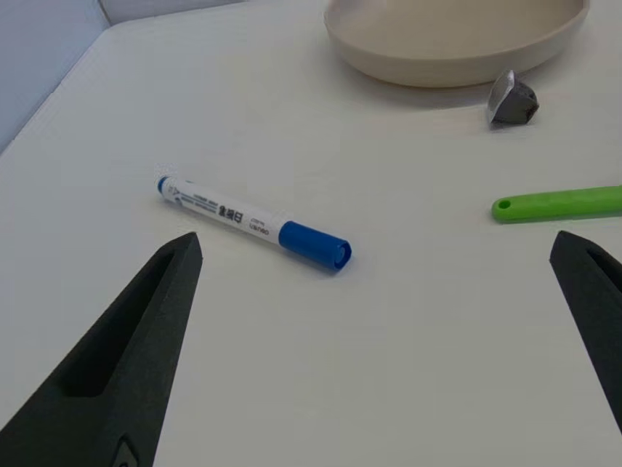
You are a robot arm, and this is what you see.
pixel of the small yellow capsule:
Not found
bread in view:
No
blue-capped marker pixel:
column 253, row 222
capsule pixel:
column 512, row 99
